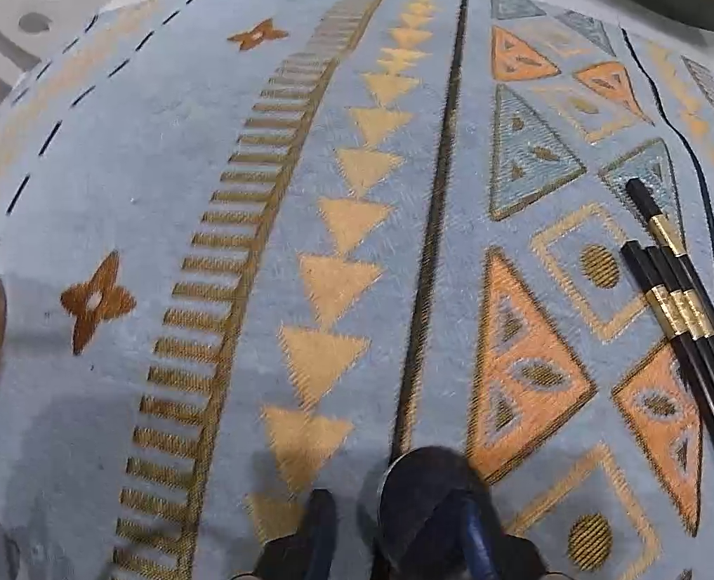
[request] depth from camera for the point at (396, 548)
Answer in cm. A rough figure will do.
[reply] 10 centimeters
[request] Q: distance between the point at (263, 529) and the point at (426, 172) in cm? A rough figure will do.
[reply] 15 centimeters
[request] Depth estimate for the point at (225, 234), please. Answer in cm. A rough figure will do.
[reply] 17 centimeters
[request] the point at (335, 149) vs the point at (263, 529), which is further away
[reply] the point at (335, 149)
[request] What's the as-the-crow-flies distance from the point at (225, 234) to the point at (597, 430) in cm? A rough figure will do.
[reply] 16 centimeters
[request] How far into the scene is the point at (651, 150), counting from the camera in cm? A rough figure will do.
[reply] 19 centimeters
